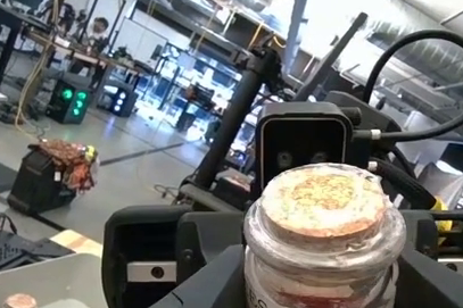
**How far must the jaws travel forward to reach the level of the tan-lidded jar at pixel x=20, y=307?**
255mm.

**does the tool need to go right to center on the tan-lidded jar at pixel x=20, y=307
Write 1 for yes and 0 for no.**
0

